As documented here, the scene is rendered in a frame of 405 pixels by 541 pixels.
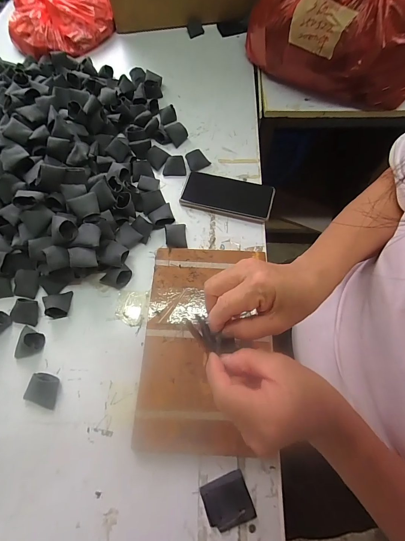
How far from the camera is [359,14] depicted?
1.428 feet

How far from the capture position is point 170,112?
1.862 ft

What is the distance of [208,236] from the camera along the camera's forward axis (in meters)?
0.486

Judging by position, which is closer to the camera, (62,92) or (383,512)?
(383,512)

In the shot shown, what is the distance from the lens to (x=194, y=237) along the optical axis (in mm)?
487

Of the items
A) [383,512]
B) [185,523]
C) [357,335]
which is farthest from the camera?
[185,523]

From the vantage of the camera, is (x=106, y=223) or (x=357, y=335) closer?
(x=357, y=335)

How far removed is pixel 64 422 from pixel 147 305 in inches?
7.19

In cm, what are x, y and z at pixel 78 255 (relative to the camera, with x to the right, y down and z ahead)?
(-17.9, -2.3, 40.7)

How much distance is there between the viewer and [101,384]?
1.355ft

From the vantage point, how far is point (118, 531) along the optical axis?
0.360 meters

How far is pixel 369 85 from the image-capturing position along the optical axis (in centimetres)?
51.5

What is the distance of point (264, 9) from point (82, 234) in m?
0.575

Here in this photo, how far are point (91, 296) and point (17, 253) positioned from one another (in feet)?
0.469

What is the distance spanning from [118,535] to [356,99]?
31.31 inches

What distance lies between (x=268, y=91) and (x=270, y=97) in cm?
2.0

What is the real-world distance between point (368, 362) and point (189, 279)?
0.255 meters

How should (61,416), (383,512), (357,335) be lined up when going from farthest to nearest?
(61,416), (357,335), (383,512)

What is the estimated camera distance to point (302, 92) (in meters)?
0.572

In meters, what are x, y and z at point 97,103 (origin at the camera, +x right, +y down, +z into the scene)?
(-0.203, -0.324, 0.513)

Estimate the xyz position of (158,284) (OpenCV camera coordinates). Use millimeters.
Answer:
(-69, 18, 447)

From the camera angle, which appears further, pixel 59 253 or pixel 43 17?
pixel 43 17

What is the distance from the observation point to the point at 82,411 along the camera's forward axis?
0.402 metres
